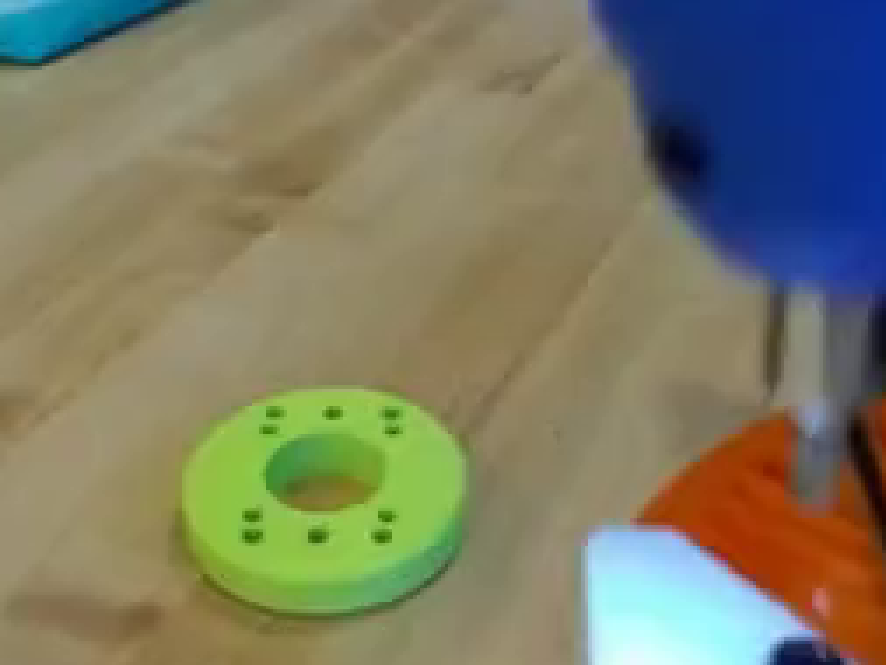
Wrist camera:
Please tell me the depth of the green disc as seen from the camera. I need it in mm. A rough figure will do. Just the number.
414
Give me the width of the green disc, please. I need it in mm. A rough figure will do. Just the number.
85
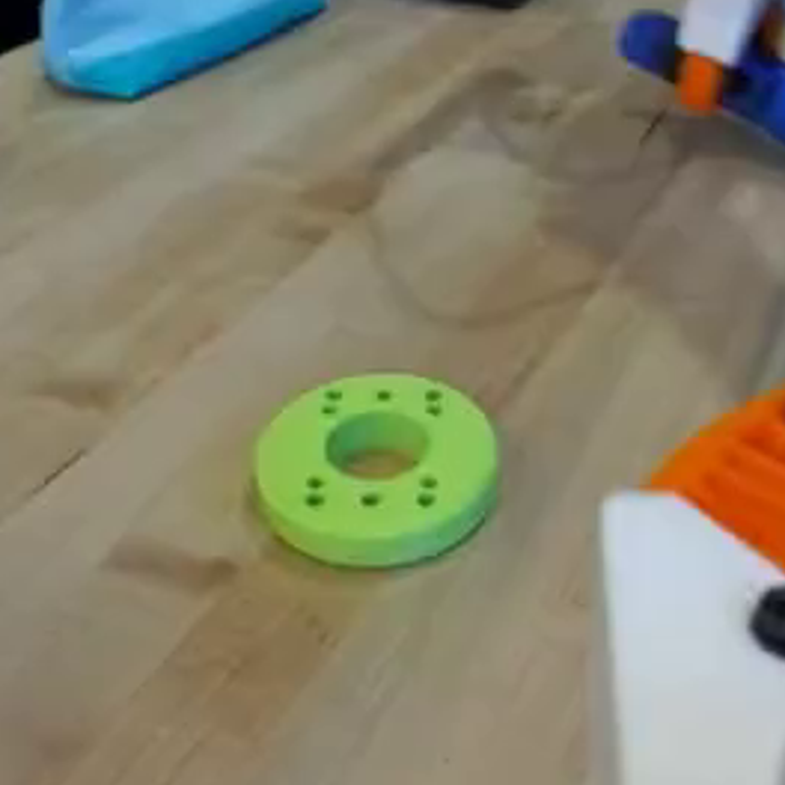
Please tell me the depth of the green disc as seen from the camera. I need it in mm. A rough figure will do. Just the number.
413
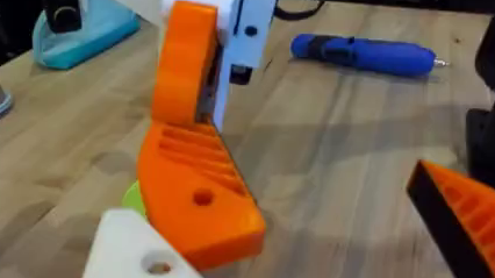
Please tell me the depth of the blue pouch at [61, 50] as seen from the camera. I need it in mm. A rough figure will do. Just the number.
667
